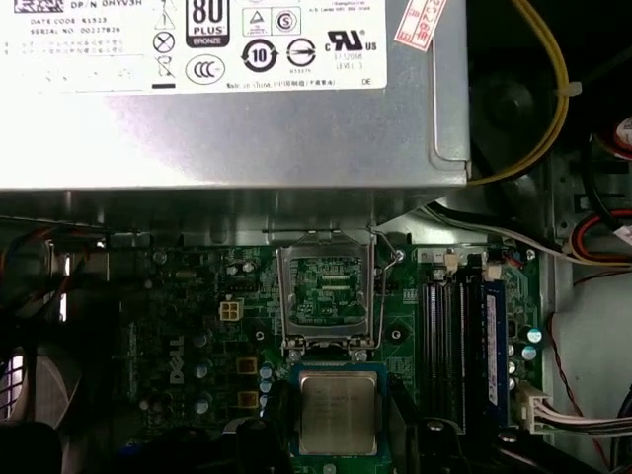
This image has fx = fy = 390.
| the cpu at <338, 413> observed depth | 15.0 cm |
| the point at <143, 348> range from camera | 21.7 cm |
| measured depth of the point at <350, 294> | 21.6 cm |
| the point at <594, 198> depth value | 15.9 cm |
| farther item, the point at <84, 401> vs the point at <395, 43> | the point at <84, 401> |
| depth reading for the point at <489, 226> | 21.2 cm |
| the cpu at <338, 413> to the point at <594, 198> dist | 13.6 cm |
| the point at <39, 139> depth estimate | 7.7 cm |
